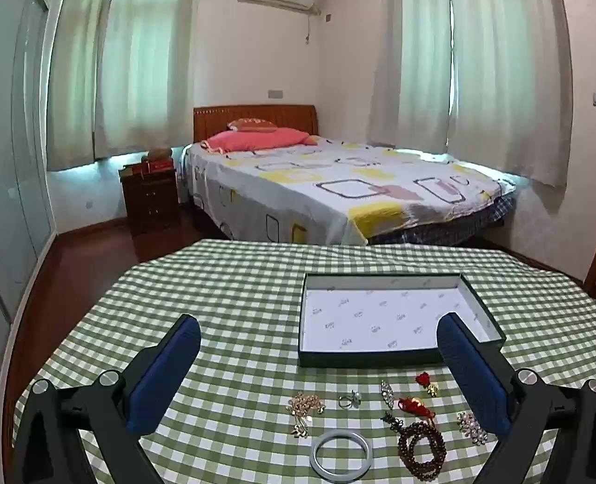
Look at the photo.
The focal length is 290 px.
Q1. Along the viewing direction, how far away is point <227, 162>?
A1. about 1666 millimetres

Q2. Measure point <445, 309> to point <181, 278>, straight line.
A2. about 556 millimetres

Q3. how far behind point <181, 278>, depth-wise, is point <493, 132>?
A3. about 810 millimetres

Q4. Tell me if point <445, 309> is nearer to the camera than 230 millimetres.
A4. nope

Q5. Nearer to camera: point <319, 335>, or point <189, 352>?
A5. point <189, 352>

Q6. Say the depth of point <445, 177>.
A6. about 1350 millimetres

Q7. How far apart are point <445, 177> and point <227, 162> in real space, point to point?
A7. about 1254 millimetres

